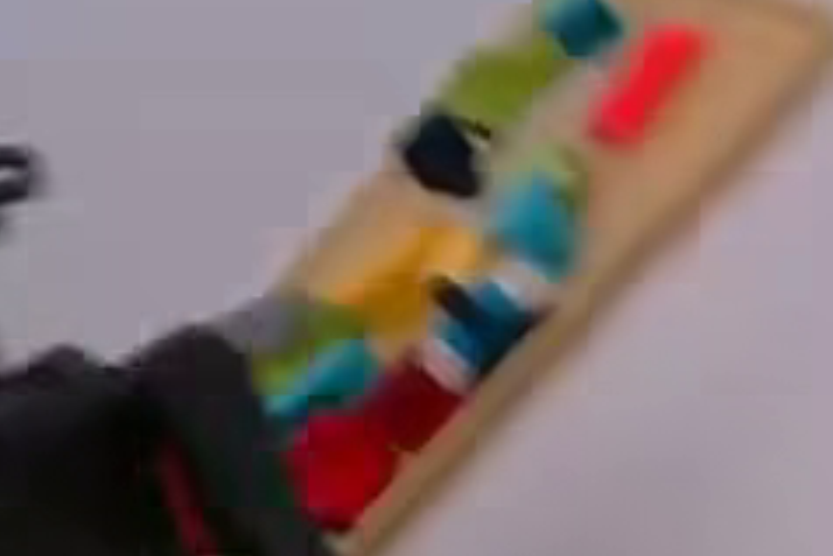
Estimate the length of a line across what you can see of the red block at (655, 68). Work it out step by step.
Actual size ≈ 6.7 cm
Endpoints: (603, 141), (688, 25)
Size in the image = √((688 − 603)² + (141 − 25)²) = 144 px
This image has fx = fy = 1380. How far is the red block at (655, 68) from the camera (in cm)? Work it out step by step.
Depth = focal length × actual size / size in the image = 1380 × 6.7 / 144 = 64.2 cm
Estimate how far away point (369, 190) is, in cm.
79.7
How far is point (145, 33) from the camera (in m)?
0.808
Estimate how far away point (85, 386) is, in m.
0.256
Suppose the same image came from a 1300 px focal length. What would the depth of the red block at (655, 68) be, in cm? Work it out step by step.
Depth = focal length × actual size / size in the image = 1300 × 6.7 / 144 = 60.5 cm
